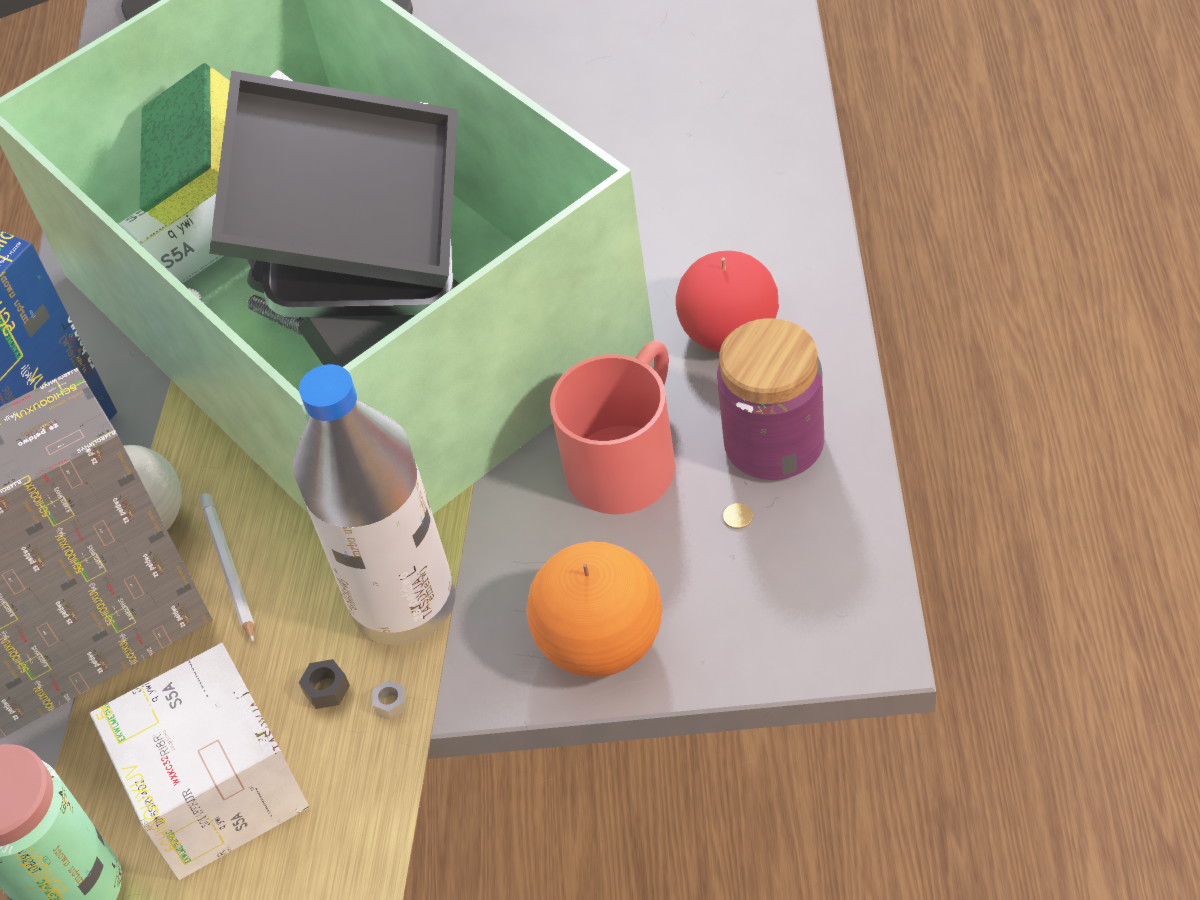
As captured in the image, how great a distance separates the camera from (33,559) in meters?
1.103

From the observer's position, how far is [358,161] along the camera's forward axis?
124.7 centimetres

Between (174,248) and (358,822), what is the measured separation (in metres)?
0.469

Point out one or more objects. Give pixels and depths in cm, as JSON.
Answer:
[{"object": "jar", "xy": [771, 399], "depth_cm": 118.0}, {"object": "mug", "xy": [614, 413], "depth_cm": 127.6}]

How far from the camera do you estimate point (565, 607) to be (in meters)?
1.122

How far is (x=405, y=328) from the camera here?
44.70 inches

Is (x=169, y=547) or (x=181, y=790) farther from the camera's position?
(x=169, y=547)

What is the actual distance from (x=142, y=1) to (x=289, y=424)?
0.619 m

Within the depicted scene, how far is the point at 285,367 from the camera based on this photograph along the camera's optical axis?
1352mm

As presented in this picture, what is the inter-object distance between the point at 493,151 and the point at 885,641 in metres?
0.444

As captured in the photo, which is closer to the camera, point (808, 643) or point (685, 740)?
point (808, 643)

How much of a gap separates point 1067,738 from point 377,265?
103.7cm

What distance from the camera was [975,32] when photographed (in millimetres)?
2586

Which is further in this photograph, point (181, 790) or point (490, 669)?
point (490, 669)

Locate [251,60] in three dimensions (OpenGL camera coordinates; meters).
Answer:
(-0.264, 0.294, -1.436)

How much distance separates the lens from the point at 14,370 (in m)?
1.240

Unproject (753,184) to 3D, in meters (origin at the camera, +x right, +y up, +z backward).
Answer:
(0.114, 0.198, -1.416)

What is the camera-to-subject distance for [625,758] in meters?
1.973
